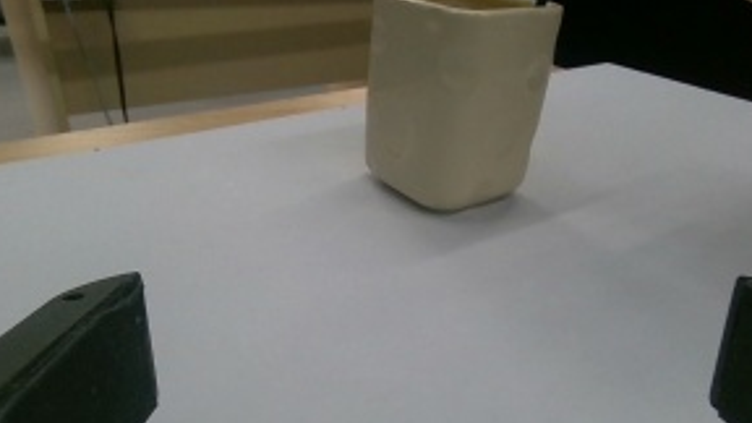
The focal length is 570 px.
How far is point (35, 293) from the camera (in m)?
0.24
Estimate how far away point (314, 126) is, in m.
0.43
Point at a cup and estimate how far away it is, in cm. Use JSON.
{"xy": [463, 37], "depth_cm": 26.6}
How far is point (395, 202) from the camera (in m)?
0.33
